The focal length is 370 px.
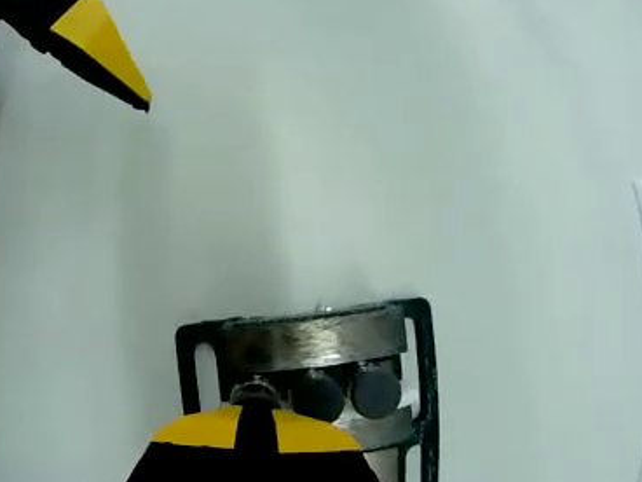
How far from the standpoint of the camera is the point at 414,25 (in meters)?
0.24

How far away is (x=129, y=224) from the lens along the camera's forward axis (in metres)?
0.19

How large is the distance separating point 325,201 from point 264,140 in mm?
51

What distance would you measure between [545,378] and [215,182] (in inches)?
9.76

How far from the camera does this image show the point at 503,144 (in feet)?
0.76

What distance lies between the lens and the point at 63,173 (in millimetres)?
188

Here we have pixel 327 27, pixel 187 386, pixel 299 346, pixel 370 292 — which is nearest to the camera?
pixel 299 346

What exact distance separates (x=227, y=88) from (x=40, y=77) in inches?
5.96

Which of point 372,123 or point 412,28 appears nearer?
point 372,123

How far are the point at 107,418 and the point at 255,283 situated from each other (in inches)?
4.61

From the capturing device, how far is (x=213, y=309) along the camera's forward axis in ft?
0.61

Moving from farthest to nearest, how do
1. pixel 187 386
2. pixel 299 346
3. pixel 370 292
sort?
pixel 370 292 → pixel 187 386 → pixel 299 346

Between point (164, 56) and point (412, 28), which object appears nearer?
point (164, 56)

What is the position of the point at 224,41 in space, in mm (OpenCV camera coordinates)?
(-61, -137, 219)

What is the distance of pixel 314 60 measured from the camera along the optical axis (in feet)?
0.73

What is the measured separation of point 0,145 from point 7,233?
0.07 metres

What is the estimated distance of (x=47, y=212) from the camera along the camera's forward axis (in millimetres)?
182

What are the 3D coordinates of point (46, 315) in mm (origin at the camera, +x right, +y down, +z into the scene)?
(-159, 46, 171)

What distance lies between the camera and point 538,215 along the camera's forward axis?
0.23 metres

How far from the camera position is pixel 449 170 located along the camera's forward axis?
0.22 metres

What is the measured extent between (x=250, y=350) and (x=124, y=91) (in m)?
0.11

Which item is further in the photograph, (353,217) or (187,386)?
(353,217)

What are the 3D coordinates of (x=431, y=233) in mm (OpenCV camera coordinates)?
(65, -4, 211)
